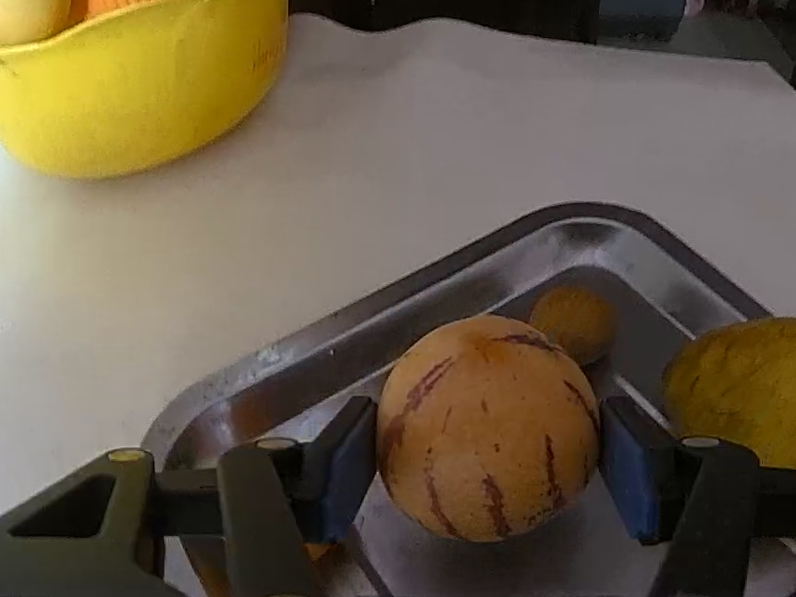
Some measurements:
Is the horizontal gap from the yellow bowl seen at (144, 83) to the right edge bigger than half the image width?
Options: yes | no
yes
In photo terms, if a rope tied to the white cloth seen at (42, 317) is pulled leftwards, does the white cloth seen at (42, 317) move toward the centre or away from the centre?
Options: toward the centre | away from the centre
away from the centre
